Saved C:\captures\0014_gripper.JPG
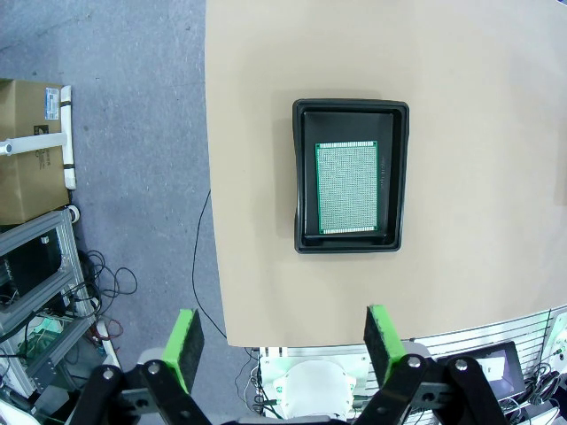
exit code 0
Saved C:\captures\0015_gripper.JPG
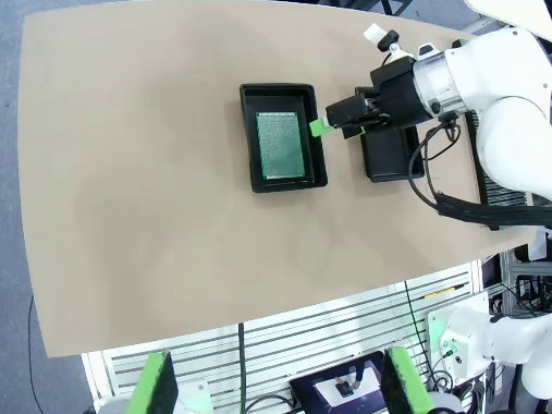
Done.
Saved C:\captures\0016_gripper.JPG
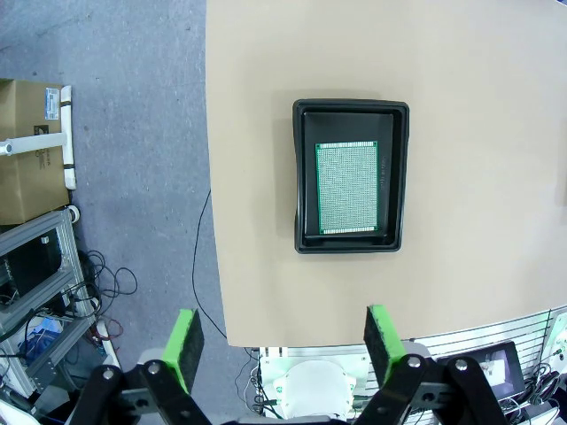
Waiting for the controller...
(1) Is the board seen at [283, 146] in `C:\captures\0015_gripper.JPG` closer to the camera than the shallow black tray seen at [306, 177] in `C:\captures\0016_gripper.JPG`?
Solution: No.
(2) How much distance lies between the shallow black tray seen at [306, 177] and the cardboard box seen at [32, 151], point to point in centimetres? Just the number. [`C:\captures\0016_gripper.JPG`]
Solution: 125.1
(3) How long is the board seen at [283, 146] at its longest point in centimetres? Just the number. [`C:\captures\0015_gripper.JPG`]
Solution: 11.9
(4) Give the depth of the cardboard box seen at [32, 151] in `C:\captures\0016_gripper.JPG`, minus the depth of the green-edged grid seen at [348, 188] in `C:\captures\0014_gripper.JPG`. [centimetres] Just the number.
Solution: 60.4
